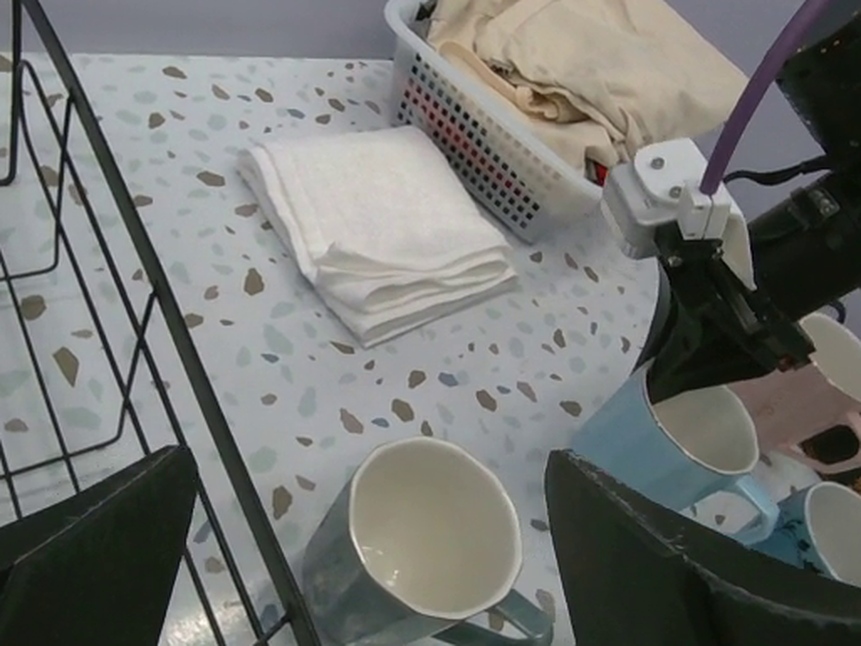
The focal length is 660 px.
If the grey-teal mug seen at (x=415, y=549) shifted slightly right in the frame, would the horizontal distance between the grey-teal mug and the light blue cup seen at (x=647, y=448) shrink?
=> yes
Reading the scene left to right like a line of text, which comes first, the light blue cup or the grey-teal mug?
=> the grey-teal mug
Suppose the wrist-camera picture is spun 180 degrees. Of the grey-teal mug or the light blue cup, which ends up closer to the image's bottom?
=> the light blue cup
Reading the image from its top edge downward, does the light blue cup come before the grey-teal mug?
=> yes
